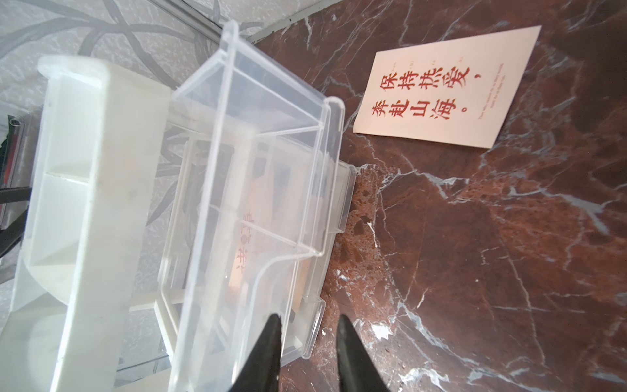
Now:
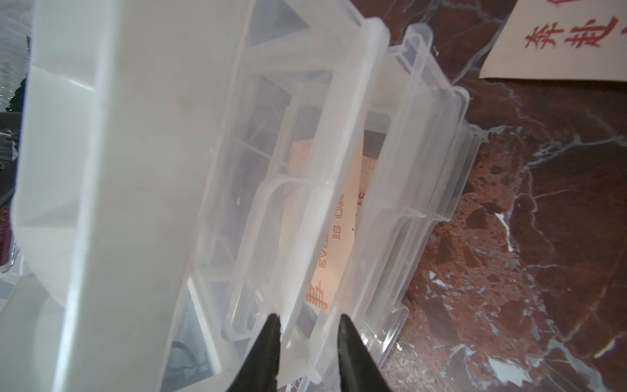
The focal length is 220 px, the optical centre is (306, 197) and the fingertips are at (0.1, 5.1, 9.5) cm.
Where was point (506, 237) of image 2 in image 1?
[373, 238]
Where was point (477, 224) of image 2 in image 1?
[359, 231]
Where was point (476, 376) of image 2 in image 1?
[366, 340]
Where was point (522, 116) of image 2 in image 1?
[375, 158]
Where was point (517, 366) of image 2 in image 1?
[385, 325]
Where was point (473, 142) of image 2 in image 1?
[352, 175]
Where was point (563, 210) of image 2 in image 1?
[397, 216]
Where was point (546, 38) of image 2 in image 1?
[381, 109]
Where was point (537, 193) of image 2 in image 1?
[385, 207]
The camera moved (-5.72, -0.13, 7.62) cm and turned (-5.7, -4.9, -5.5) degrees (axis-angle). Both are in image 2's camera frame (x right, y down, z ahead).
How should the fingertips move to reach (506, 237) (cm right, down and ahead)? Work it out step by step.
In image 1: (373, 238)
Lens distortion: small
Without the rotation = (373, 238) rotated by (5.7, 4.9, 5.5) degrees = (390, 224)
Shift in x = 390 - 506 = -116 px
Pixels from centre = 390 - 306 = 84 px
Depth = (focal length * move right - pixels from centre * move ahead) / shift = (220 * (-5.72) - 84 * 7.62) / (-116) = (-1258.4 - 640.08) / (-116) = -1898.48 / (-116) = 16.4 cm
Right of the camera: about 15.0 cm
Down from the camera: about 2.8 cm
From the fingertips = (right, down, depth) - fingertips = (15.0, 2.8, 16.4) - (0.1, 5.1, 9.5) = (14.9, -2.3, 6.9) cm
Between the fingers? no
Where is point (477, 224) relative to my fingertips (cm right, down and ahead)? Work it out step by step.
In image 1: (359, 231)
Lens distortion: small
Without the rotation = (359, 231) rotated by (5.7, 4.9, 5.5) degrees = (376, 215)
Shift in x = 376 - 477 = -101 px
Pixels from centre = 376 - 306 = 70 px
Depth = (focal length * move right - pixels from centre * move ahead) / shift = (220 * (-5.72) - 70 * 7.62) / (-101) = (-1258.4 - 533.4) / (-101) = -1791.8 / (-101) = 17.7 cm
Right of the camera: about 13.8 cm
Down from the camera: about 2.0 cm
From the fingertips = (right, down, depth) - fingertips = (13.8, 2.0, 17.7) - (0.1, 5.1, 9.5) = (13.7, -3.1, 8.2) cm
Between the fingers? no
